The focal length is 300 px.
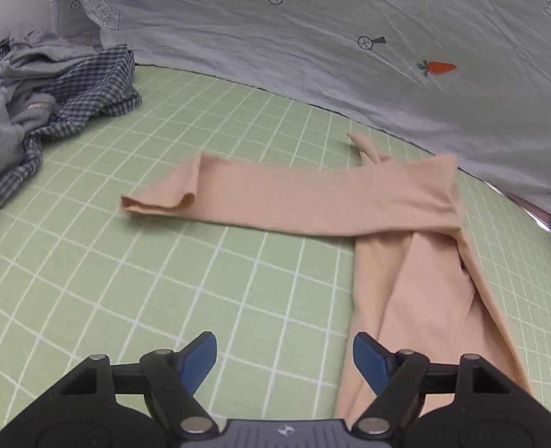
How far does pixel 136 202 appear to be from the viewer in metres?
0.255

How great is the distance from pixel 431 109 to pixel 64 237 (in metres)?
0.627

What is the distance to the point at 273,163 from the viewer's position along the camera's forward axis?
37.7 cm

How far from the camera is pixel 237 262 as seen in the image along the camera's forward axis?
0.872ft

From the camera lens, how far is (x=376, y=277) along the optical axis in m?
0.279

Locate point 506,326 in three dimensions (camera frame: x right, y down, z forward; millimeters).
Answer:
(276, 110, 263)

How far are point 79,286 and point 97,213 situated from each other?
3.26 inches

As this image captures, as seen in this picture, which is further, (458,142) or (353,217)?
(458,142)

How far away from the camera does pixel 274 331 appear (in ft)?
0.754

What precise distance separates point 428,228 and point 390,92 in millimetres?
339

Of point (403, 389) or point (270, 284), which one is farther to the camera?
point (270, 284)

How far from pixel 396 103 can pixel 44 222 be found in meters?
0.599

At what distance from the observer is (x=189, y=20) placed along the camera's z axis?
50.6cm

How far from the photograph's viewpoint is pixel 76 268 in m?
0.222

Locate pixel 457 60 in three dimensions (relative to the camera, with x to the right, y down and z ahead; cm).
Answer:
(32.4, -31.7, 41.6)

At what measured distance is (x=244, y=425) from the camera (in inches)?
2.18

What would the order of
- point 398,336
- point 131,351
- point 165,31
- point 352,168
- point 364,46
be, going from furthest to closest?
point 165,31, point 364,46, point 352,168, point 398,336, point 131,351

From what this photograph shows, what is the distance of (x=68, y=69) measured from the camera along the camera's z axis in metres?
0.327

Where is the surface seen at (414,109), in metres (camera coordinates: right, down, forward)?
(0.271, -0.237, 0.526)

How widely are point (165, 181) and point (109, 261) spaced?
0.096m

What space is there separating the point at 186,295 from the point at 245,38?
52.0 cm

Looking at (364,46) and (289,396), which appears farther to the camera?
(364,46)

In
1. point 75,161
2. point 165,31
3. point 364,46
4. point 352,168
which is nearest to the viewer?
point 75,161
